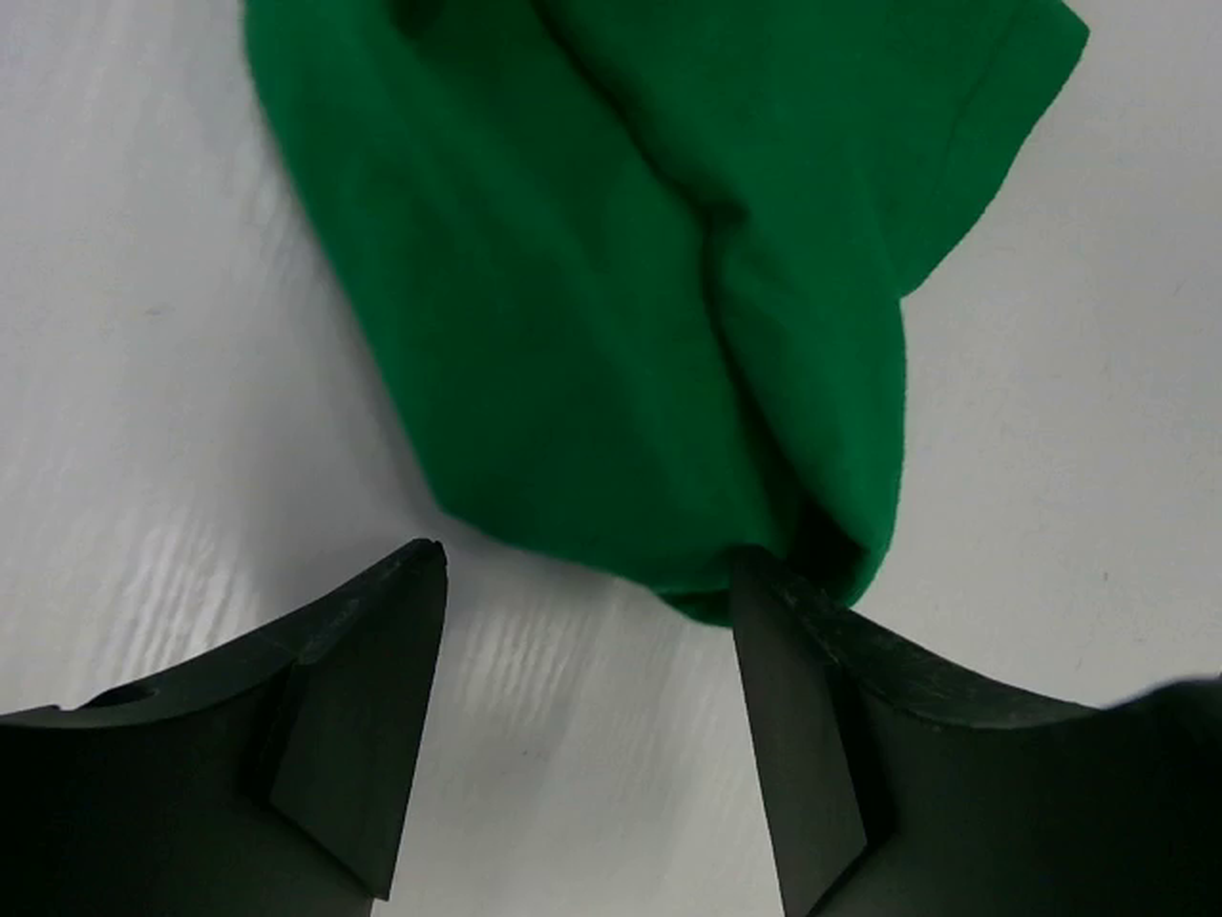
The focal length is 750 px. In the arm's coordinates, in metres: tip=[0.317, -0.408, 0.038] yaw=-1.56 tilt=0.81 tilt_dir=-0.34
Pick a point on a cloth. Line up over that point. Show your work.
Cloth: at (631, 230)
Spot straight below the gripper: (584, 548)
Gap right in the picture: about 0.013 m
Gap up in the picture: about 0.063 m
Picture right, in the arm's axes = (cos(yaw), sin(yaw)) = (cos(-1.56), sin(-1.56)) = (0.011, -1.000)
Picture up, in the arm's axes = (-sin(yaw), cos(yaw)) = (1.000, 0.011)
Move = gap right * picture right + gap up * picture up = 0.013 * (0.011, -1.000) + 0.063 * (1.000, 0.011) = (0.063, -0.012) m
Goal = tip + move = (0.317, -0.408) + (0.063, -0.012) = (0.380, -0.420) m
Length of the move = sqrt(0.063^2 + (-0.012)^2) = 0.064 m
Lined up already (within 0.02 m)? 0.064 >= 0.02, so no
